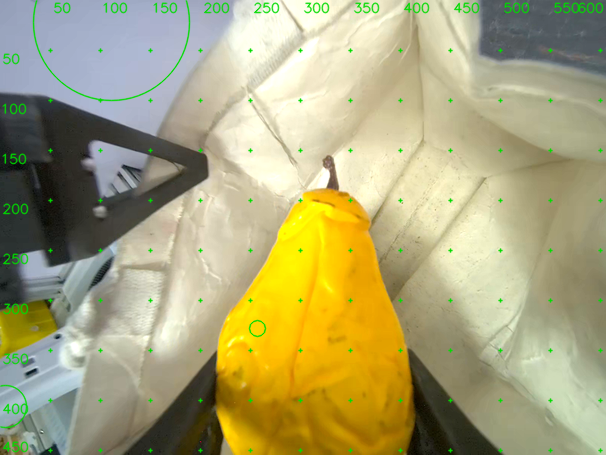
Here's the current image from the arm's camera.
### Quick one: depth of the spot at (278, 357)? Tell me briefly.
Roughly 7 cm.

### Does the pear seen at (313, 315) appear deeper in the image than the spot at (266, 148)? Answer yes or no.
No

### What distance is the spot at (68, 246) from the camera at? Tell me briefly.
Somewhere near 12 cm.

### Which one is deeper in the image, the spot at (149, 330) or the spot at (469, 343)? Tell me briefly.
the spot at (469, 343)

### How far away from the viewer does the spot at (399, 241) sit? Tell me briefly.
It's roughly 32 cm from the lens.

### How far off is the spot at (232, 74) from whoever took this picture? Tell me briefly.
The depth is 14 cm.

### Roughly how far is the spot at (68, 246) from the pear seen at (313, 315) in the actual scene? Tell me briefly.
12 cm

